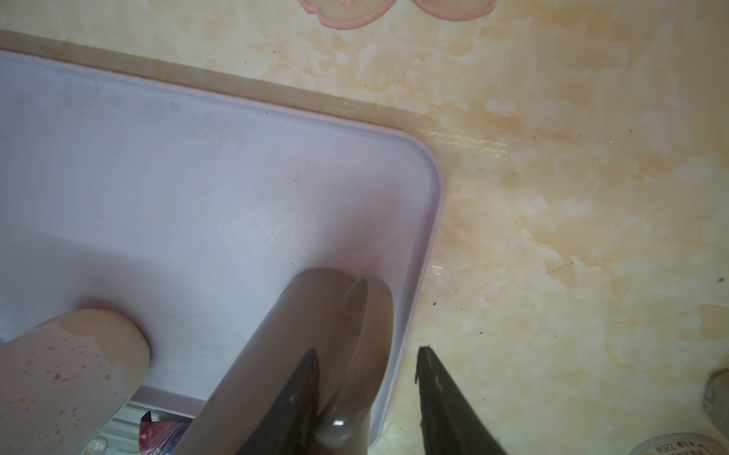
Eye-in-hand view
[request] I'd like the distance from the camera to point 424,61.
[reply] About 0.140 m.
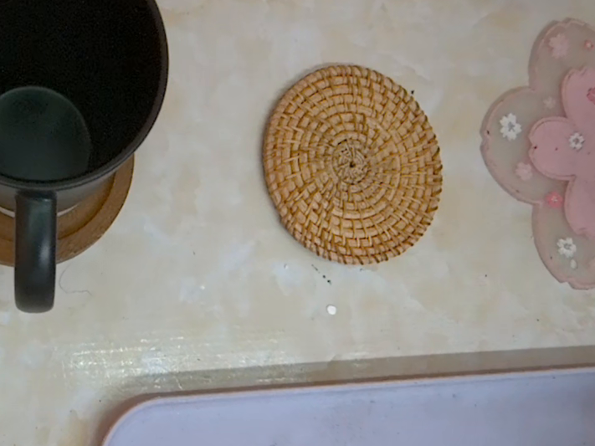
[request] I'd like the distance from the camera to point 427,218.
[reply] About 0.366 m.
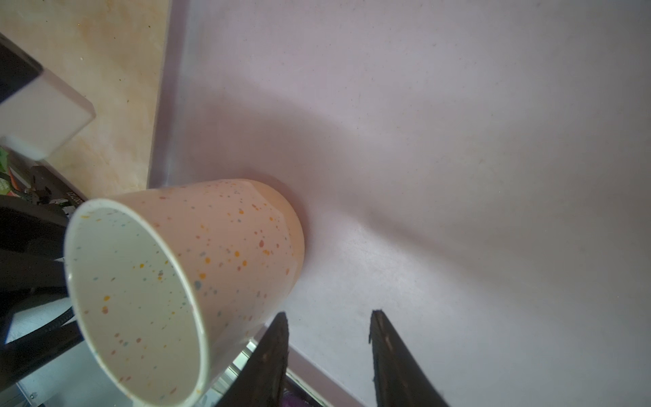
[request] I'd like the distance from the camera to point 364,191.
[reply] About 0.144 m.
